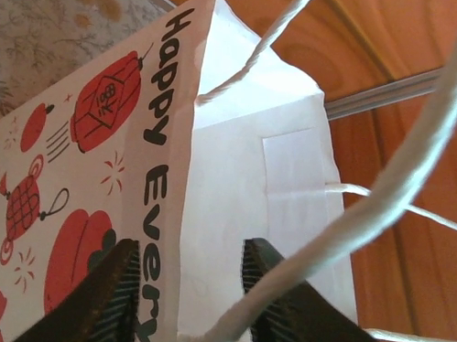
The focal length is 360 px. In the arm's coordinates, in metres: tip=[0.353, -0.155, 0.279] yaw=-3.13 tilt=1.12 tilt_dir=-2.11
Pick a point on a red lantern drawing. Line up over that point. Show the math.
Red lantern drawing: pixel (107, 100)
Going straight down, the gripper lands at: (192, 254)
Error right in the image ≈ 0.015 m (measured in the arm's xy plane; from this camera angle, the point appears left of the landing spot)
Error up in the image ≈ 0.080 m
Image right, in the arm's axes = (cos(yaw), sin(yaw)) = (cos(-3.13), sin(-3.13)) = (-1.000, -0.012)
Image up, in the arm's axes = (-sin(yaw), cos(yaw)) = (0.012, -1.000)
Move = error right · image right + error up · image up = 0.015 · (-1.000, -0.012) + 0.080 · (0.012, -1.000) = (-0.014, -0.080) m
New position = tip + move = (0.353, -0.155) + (-0.014, -0.080) = (0.339, -0.235) m
Length of the move = √((-0.014)² + (-0.080)²) = 0.081 m
Lined up before the move (within 0.02 m)? 0.081 ≥ 0.02, so no
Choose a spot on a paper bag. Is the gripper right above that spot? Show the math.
Paper bag: pixel (109, 157)
Going straight down, the gripper lands at: (192, 254)
Error right in the image ≈ 0.015 m (measured in the arm's xy plane; from this camera angle, the point appears left of the landing spot)
Error up in the image ≈ 0.047 m
Image right, in the arm's axes = (cos(yaw), sin(yaw)) = (cos(-3.13), sin(-3.13)) = (-1.000, -0.012)
Image up, in the arm's axes = (-sin(yaw), cos(yaw)) = (0.012, -1.000)
Move = error right · image right + error up · image up = 0.015 · (-1.000, -0.012) + 0.047 · (0.012, -1.000) = (-0.014, -0.047) m
New position = tip + move = (0.353, -0.155) + (-0.014, -0.047) = (0.339, -0.202) m
Length of the move = √((-0.014)² + (-0.047)²) = 0.049 m
Lined up (within 0.02 m)? 0.049 ≥ 0.02, so no
